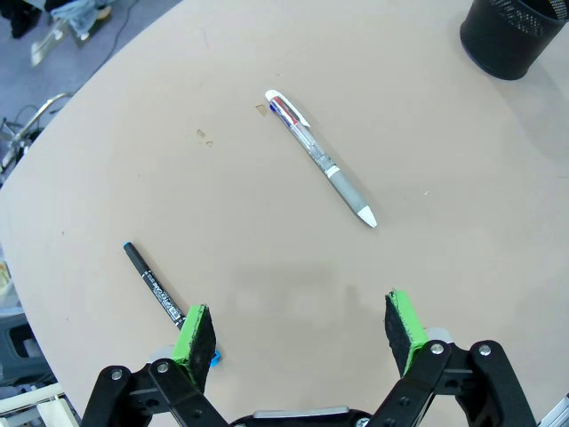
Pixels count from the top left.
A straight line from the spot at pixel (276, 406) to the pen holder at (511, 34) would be 0.358 m long.
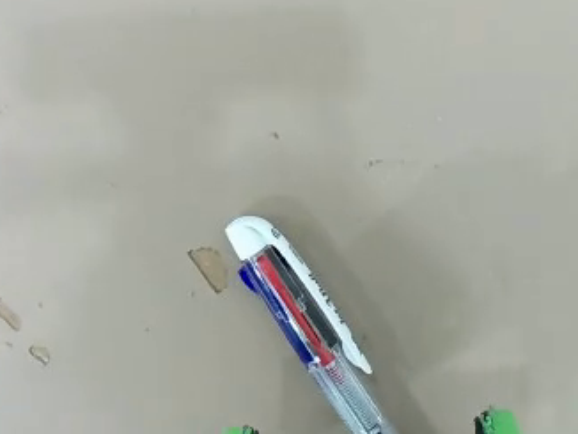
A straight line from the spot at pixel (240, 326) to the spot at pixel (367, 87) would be 0.067 m long.
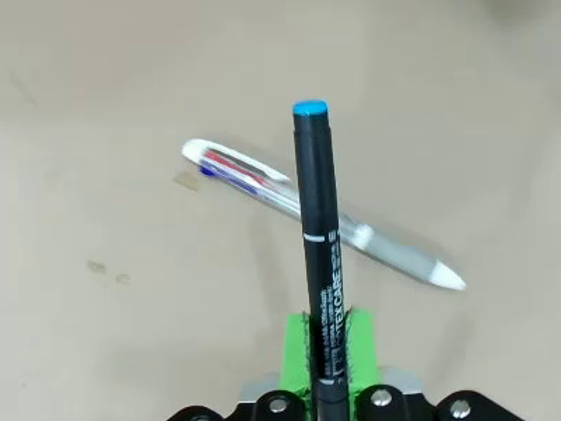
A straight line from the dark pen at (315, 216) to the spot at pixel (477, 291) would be 0.138 m long.
